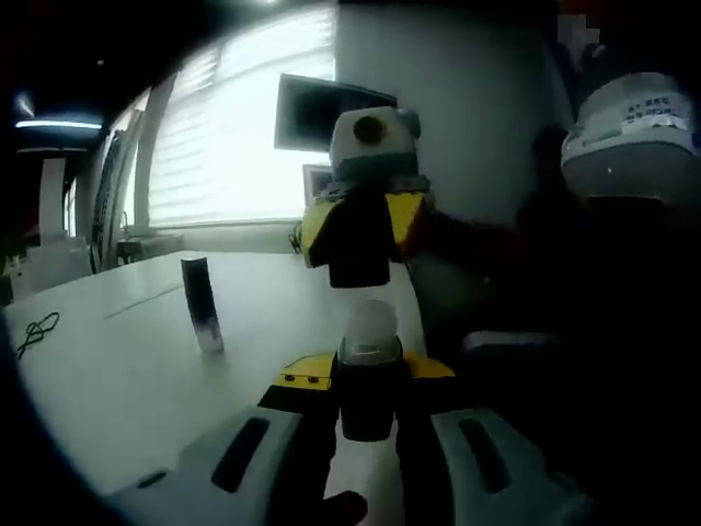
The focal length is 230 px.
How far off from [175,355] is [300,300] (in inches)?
10.34

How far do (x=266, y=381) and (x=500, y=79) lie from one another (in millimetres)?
1619

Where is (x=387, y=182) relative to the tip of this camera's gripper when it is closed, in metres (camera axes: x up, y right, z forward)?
(0.110, 0.027, 0.066)

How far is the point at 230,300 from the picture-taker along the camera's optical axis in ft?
1.372

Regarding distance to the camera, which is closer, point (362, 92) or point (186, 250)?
point (362, 92)

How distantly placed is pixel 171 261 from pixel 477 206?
1.459 metres

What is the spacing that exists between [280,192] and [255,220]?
0.232 meters

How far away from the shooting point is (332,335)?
12.19 inches

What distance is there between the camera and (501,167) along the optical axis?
0.981 m

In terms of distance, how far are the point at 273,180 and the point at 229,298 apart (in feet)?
3.403

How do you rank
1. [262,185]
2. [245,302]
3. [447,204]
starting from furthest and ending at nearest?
[262,185] → [447,204] → [245,302]

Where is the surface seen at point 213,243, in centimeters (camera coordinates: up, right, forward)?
(6.5, -103.9, 142.5)

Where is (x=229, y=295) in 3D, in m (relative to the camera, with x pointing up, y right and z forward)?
(-0.094, -0.285, 0.450)

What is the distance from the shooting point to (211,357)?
0.230 metres

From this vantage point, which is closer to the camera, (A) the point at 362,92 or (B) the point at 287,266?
(B) the point at 287,266

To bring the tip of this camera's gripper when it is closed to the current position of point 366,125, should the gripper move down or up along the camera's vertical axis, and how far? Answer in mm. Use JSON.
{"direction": "up", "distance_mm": 161}

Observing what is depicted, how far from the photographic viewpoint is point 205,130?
131.1cm

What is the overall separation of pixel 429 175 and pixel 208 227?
148.7cm

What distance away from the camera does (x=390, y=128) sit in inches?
6.99

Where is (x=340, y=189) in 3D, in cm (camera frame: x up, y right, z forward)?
(5.3, -1.5, 18.7)

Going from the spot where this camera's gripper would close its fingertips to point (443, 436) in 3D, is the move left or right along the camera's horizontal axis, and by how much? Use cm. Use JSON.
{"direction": "right", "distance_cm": 2.7}

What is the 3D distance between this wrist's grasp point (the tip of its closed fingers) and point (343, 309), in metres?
0.282

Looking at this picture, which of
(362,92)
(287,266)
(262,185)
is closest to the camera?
(287,266)

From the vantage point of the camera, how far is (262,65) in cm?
116.1

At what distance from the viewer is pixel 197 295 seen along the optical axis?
8.76 inches

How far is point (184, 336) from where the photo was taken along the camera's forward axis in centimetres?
26.4
